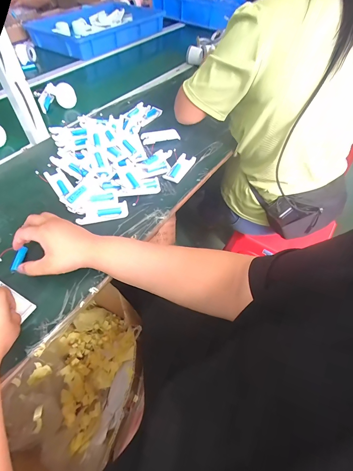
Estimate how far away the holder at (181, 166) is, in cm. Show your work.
Edge pixels: (193, 156), (171, 181)
Real span: about 8.2 cm
Span in the image = sqrt((193 - 171)^2 + (181 - 156)^2) = 33 px
Focal length: about 250 px
Distance = focal length * real span / span in the image = 250 * 8.2 / 33 = 62.1 cm
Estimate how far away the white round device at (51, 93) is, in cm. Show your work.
Edge pixels: (37, 100), (75, 92)
Real span: about 11.9 cm
Span in the image = sqrt((75 - 37)^2 + (100 - 92)^2) = 39 px
Distance = focal length * real span / span in the image = 250 * 11.9 / 39 = 76.3 cm
